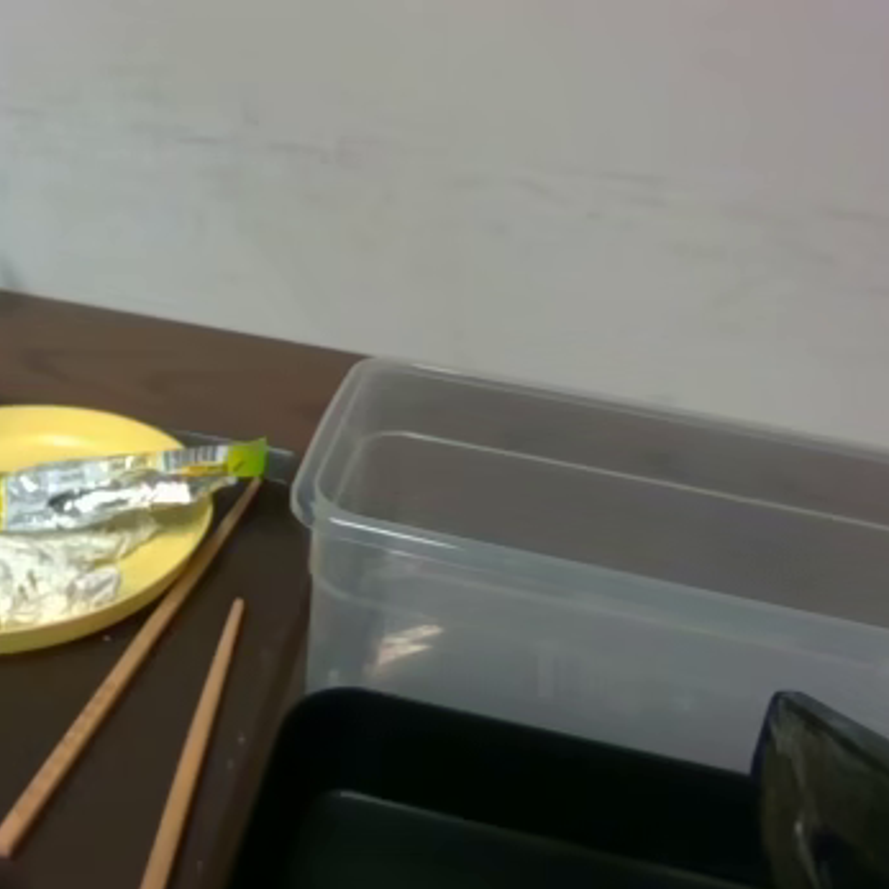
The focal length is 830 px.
Question: After giving the photo a quarter turn to the right, is the gripper above or below the longer chopstick @ (60, 764)?
Answer: below

Question: Panning which way, left or right, would bring the longer chopstick @ (60, 764) through the centre of the view before it exits?
Answer: left

